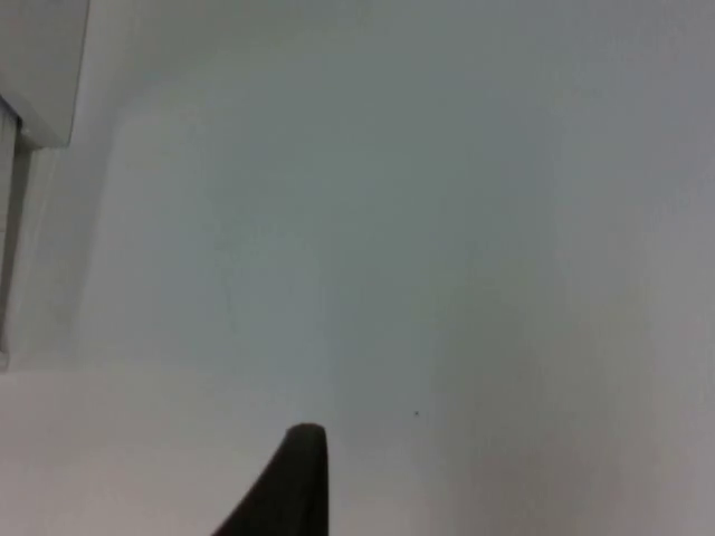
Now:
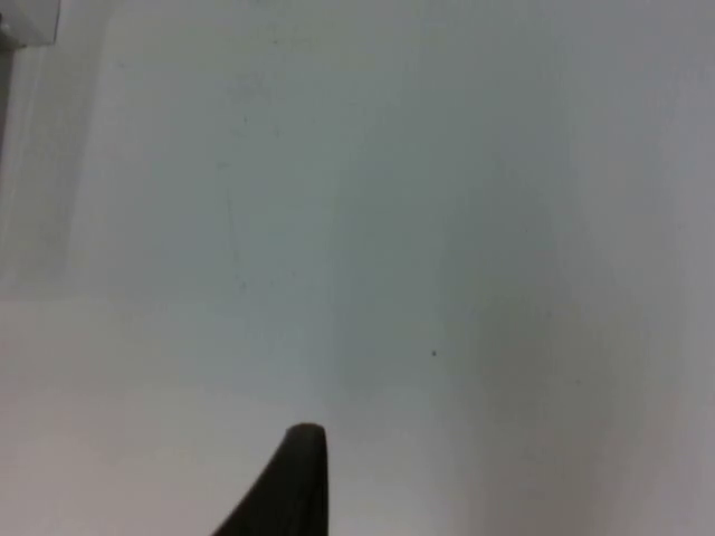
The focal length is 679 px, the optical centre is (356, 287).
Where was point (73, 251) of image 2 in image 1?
[83, 330]
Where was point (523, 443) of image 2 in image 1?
[507, 496]
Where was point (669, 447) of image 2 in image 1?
[642, 494]
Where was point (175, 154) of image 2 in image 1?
[179, 240]
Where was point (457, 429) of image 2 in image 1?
[445, 485]
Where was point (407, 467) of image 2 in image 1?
[399, 523]
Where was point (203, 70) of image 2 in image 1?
[204, 166]
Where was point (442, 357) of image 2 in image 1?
[429, 417]
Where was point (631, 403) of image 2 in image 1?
[605, 455]
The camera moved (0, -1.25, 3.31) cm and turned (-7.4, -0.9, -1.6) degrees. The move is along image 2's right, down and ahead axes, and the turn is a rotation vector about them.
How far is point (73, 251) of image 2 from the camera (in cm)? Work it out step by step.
Same point in image 1: (83, 330)
Lens distortion: small
Corrected for the turn = (83, 330) rotated by (7.4, 0.9, 1.6) degrees = (95, 235)
Disparity in x = 95 - 73 = 22 px
Pixels from centre = 95 - 356 = -261 px
Depth = (focal length * move right - pixels from centre * move ahead) / disparity = (679 * 0 - (-261) * 3.31) / 22 = (0 - (-863.91)) / 22 = 863.91 / 22 = 39.3 cm
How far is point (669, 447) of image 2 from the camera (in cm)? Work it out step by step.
Same point in image 1: (642, 494)
Lens distortion: small
Corrected for the turn = (642, 494) rotated by (7.4, 0.9, 1.6) degrees = (641, 410)
Disparity in y = 410 - 447 = -37 px
Pixels from centre = 410 - 287 = 123 px
Depth = (focal length * move down - pixels from centre * move ahead) / disparity = (679 * (-1.25) - 123 * 3.31) / (-37) = (-848.75 - 407.13) / (-37) = -1255.88 / (-37) = 33.9 cm
